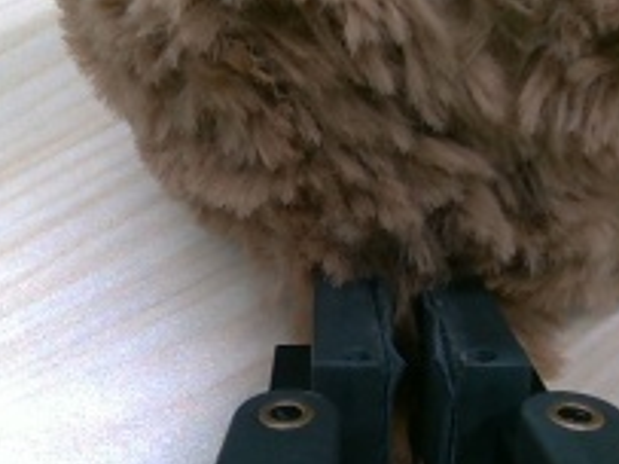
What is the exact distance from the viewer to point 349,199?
8.3 cm

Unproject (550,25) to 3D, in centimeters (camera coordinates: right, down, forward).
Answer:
(2.7, -2.3, 7.4)

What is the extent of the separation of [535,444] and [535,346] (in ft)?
0.104

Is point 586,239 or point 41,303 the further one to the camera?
point 41,303

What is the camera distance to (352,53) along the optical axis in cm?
7.7

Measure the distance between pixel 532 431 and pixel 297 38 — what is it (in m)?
0.050

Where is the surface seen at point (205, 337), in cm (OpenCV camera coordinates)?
(-1.9, 1.9, 12.1)

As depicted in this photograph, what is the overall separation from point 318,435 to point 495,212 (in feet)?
0.122

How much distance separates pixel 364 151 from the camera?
86 mm

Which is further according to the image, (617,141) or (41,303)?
(41,303)

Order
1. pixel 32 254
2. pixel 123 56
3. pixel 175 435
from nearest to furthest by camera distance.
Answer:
pixel 123 56, pixel 175 435, pixel 32 254

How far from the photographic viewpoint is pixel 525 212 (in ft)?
0.278

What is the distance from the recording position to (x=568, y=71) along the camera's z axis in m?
0.076

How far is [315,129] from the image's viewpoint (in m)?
0.085

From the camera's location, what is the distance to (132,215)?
0.455ft

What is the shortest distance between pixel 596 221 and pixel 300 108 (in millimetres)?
42

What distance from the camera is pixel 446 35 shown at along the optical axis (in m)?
0.076

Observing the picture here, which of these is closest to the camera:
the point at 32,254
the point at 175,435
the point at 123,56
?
the point at 123,56

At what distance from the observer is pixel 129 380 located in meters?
0.116

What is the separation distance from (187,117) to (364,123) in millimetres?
22

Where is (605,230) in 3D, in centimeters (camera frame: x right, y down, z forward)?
(3.9, 0.0, 8.7)

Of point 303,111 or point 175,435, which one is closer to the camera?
point 303,111
